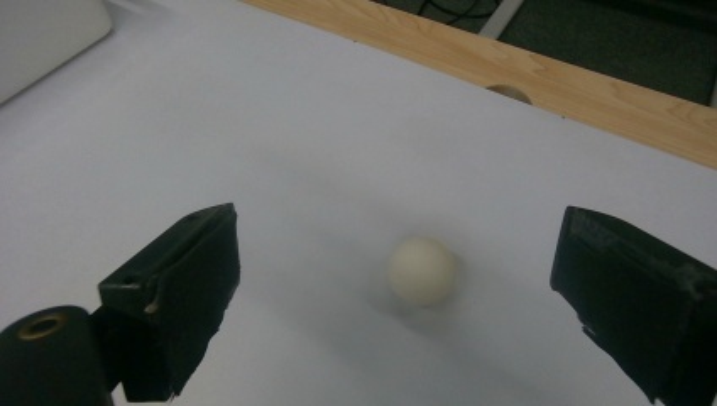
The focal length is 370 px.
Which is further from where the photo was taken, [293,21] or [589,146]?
[293,21]

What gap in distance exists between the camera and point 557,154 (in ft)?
0.943

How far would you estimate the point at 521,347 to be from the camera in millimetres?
214

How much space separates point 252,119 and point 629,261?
0.289 m

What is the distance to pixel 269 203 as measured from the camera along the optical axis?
266mm

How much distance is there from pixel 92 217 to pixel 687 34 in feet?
6.352

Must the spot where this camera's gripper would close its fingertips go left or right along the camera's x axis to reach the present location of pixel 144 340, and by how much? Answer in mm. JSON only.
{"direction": "left", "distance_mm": 44}

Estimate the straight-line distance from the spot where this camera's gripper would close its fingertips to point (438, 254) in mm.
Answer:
100

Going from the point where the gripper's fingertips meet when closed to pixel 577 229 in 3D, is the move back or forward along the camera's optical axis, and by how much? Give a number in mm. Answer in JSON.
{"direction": "back", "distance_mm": 32}

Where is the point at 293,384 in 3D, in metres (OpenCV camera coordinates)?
(-0.036, 0.102, 0.205)

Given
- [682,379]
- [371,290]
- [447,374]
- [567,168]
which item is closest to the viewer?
[682,379]

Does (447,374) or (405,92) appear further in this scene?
(405,92)

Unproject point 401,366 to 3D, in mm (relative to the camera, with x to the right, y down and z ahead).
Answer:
(25, 94, 209)

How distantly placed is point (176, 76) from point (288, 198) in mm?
177

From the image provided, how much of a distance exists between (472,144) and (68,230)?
30.4 cm

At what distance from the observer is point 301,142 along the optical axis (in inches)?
11.62

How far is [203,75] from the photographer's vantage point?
13.30 inches

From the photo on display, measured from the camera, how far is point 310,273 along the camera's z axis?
0.783 feet

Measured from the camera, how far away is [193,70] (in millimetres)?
342

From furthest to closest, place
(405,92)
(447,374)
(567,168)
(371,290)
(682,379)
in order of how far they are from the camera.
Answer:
(405,92)
(567,168)
(371,290)
(447,374)
(682,379)

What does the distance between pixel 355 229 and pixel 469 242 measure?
77mm

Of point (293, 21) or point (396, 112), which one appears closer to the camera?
point (396, 112)

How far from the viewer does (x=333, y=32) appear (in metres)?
0.396

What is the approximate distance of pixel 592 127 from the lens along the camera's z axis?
0.302 meters

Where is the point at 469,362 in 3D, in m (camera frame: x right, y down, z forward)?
(0.064, 0.092, 0.210)

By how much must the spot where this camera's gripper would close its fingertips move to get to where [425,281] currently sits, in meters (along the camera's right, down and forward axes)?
(0.028, 0.037, 0.088)
